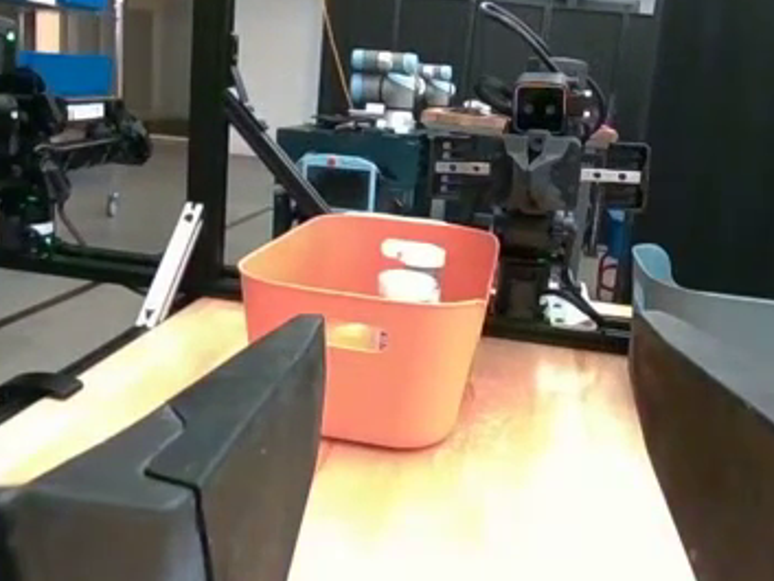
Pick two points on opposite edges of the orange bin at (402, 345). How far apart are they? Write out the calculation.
Physical span ~ 16.5 cm
Edges: (246, 305), (477, 345)
Apparent span = sqrt((477 - 246)**2 + (345 - 305)**2) = 234 px
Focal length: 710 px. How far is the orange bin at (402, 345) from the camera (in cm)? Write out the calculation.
Depth = focal length * physical span / apparent span = 710 * 16.5 / 234 = 50.1 cm
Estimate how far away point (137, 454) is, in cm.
6.3
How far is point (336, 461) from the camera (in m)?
0.491
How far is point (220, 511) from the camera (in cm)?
6.3
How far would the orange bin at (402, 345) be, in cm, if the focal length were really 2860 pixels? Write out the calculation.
Depth = focal length * physical span / apparent span = 2860 * 16.5 / 234 = 201.7 cm
